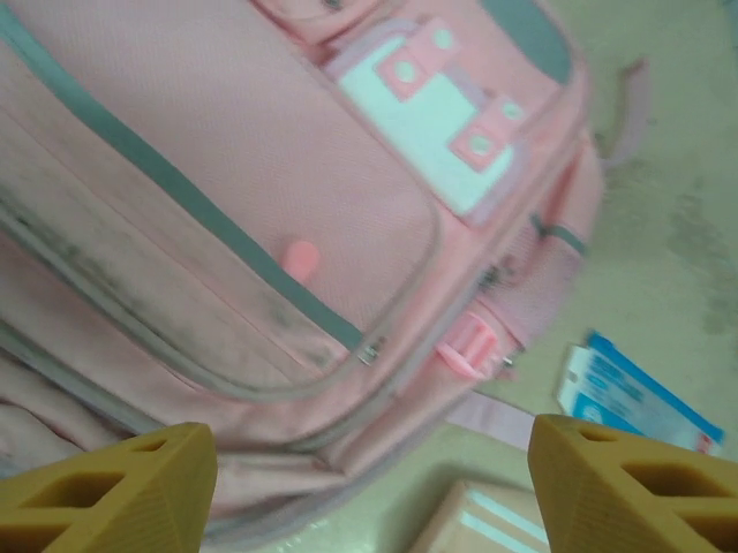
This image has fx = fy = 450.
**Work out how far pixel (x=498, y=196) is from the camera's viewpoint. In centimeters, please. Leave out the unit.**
25.8

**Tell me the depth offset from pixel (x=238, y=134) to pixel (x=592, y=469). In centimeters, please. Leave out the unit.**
-12.9

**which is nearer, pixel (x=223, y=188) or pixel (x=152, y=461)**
pixel (x=152, y=461)

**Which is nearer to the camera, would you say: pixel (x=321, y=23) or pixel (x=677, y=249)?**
pixel (x=321, y=23)

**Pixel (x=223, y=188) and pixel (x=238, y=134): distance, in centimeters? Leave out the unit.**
2.8

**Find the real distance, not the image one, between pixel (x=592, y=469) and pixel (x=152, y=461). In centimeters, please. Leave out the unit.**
7.1

